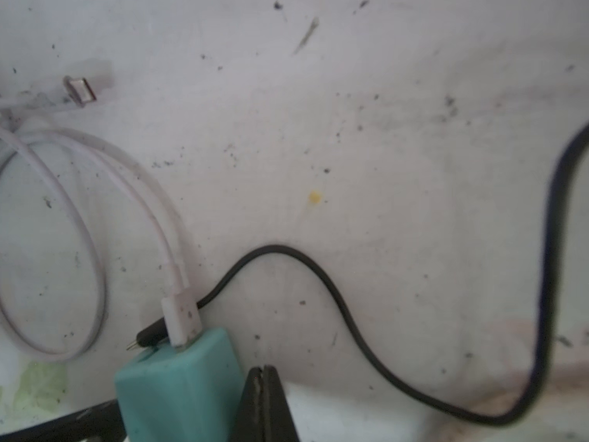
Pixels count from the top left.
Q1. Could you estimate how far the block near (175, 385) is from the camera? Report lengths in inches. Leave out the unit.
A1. 3.1

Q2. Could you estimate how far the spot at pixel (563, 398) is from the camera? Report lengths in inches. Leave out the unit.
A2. 3.4

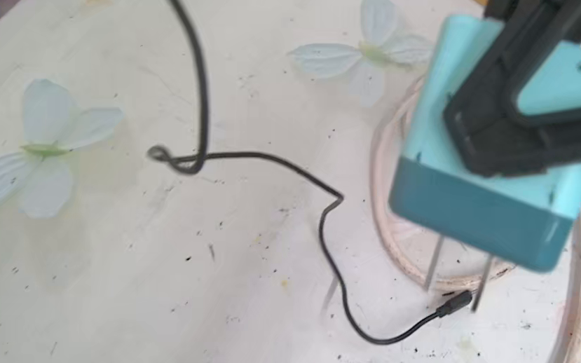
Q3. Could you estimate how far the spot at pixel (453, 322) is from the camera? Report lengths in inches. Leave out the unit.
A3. 10.3

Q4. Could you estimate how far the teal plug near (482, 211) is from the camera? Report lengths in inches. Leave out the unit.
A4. 3.7

